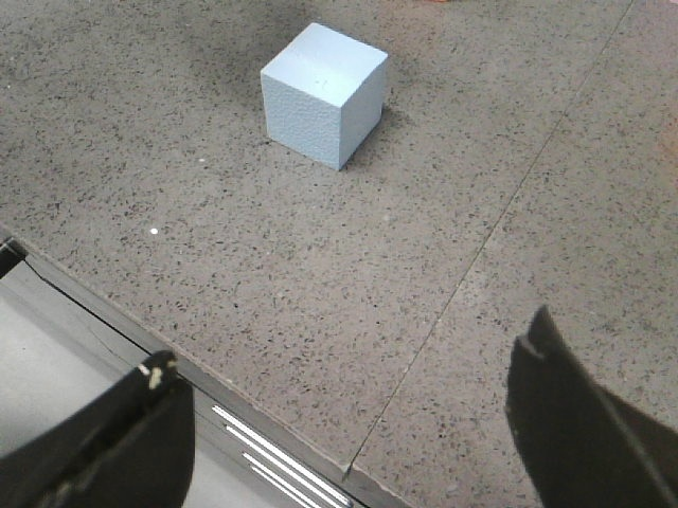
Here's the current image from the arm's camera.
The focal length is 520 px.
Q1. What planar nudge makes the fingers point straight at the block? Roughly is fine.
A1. 0.01 metres to the left, 0.05 metres up

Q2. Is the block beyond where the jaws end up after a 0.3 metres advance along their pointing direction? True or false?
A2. false

